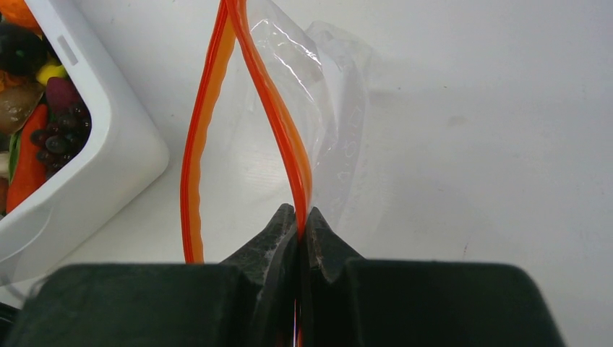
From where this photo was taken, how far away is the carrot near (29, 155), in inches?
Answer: It's roughly 14.2 inches from the lens.
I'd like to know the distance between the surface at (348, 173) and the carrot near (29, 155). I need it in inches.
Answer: Close to 14.7 inches.
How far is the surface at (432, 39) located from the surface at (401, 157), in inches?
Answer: They're about 5.9 inches apart.
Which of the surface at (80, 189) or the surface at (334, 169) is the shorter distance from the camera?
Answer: The surface at (80, 189) is closest.
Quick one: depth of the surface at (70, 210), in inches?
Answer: 12.3 inches from the camera.
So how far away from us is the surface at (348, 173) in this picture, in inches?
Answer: Approximately 14.3 inches.
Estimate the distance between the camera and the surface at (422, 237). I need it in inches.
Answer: About 13.3 inches from the camera.
